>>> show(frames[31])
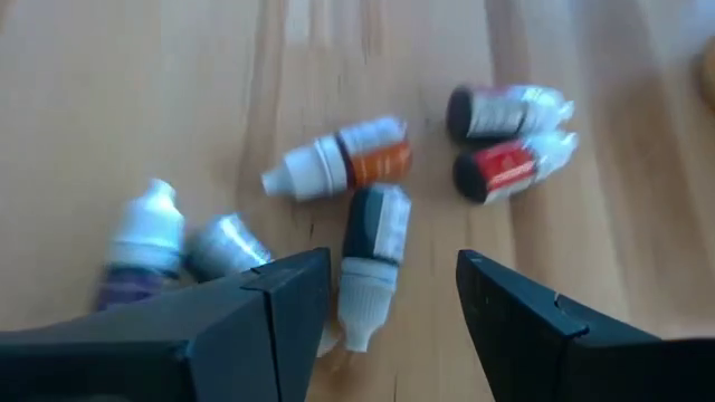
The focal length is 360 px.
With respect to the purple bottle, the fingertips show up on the right side of the frame.
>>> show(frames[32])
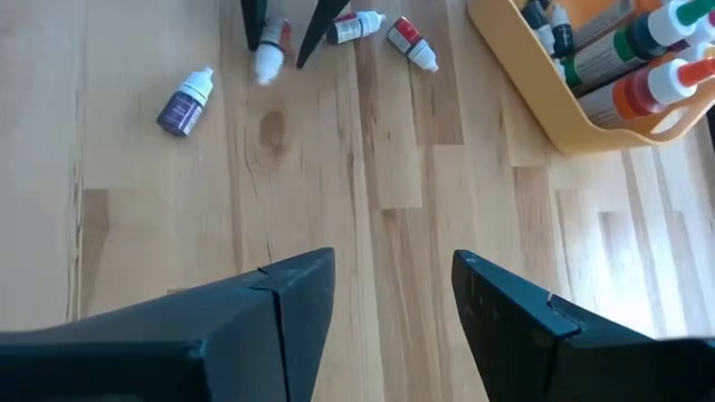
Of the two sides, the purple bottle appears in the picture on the left.
